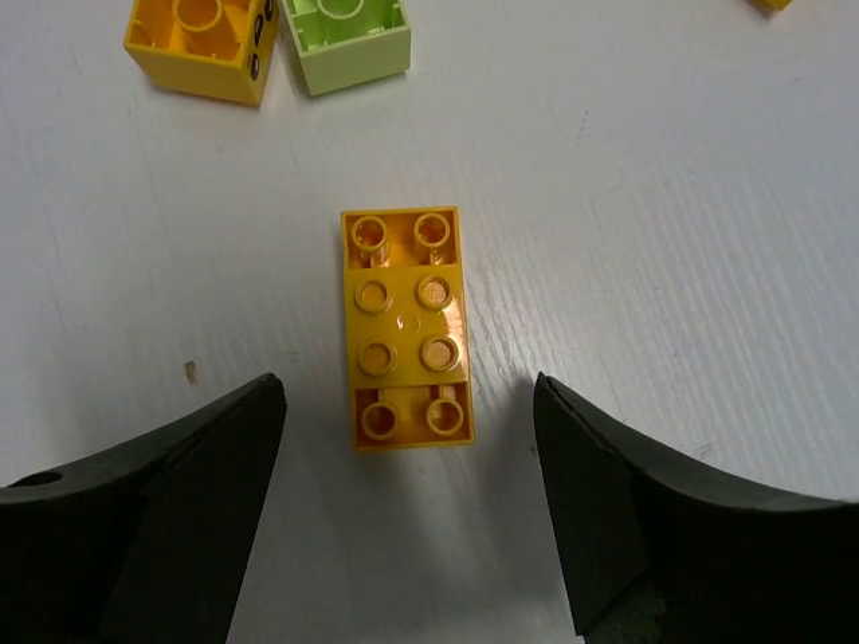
If the gripper moves 1 in forward, will its fingertips overshoot the lime green brick at (x=350, y=40)? no
How far should the lime green brick at (x=350, y=40) move left/right, up/down and forward/back, in the camera's frame, to reach where the orange lego at (x=404, y=287) is? In inches, please. right: 0.6, down: 2.7, back: 0.2
